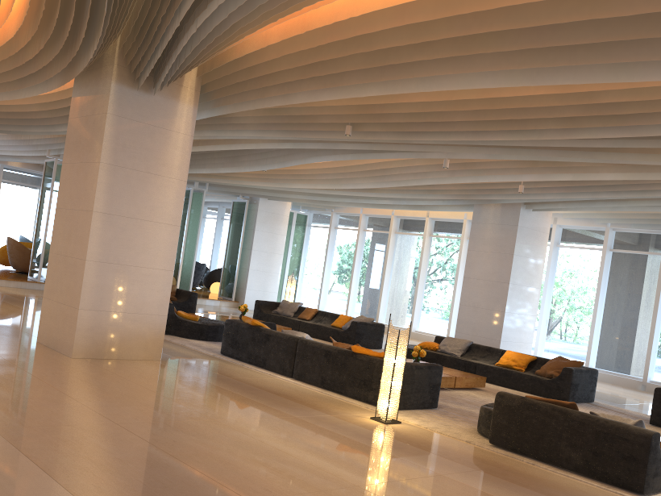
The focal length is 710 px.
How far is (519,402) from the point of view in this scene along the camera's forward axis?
7.11m

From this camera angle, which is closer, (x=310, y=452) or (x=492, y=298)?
(x=310, y=452)

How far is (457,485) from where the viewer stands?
5670 mm

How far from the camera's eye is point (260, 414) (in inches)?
289

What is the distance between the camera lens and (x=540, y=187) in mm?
13311

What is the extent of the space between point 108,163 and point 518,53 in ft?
17.6

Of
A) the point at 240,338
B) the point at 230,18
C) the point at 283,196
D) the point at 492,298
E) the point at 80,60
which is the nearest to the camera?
the point at 230,18

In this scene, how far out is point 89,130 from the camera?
954cm

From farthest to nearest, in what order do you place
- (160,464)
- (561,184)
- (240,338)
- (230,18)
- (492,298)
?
(492,298) → (561,184) → (240,338) → (230,18) → (160,464)

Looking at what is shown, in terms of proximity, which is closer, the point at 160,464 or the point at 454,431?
the point at 160,464

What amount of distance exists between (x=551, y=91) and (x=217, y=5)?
153 inches

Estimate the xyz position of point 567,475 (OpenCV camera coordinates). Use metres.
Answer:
(2.20, 2.11, 6.50)

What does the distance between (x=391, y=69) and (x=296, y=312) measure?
11.1 m

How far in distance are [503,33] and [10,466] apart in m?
5.11

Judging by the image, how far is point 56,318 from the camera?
960 cm

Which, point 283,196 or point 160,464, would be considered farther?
point 283,196

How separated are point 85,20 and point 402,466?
5.51 meters

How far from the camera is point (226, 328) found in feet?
36.7

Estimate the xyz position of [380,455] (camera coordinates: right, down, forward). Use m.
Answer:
(0.44, 1.86, 6.32)

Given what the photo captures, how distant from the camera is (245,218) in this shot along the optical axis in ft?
73.9

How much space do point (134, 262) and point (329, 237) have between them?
1418cm

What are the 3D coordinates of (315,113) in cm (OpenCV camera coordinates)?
(-21, -192, 1034)

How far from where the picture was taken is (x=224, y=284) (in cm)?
2302
